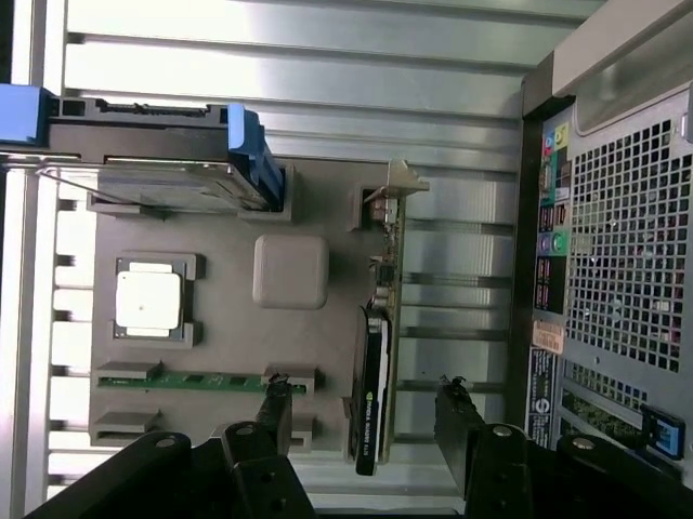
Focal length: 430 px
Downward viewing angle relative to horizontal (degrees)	88
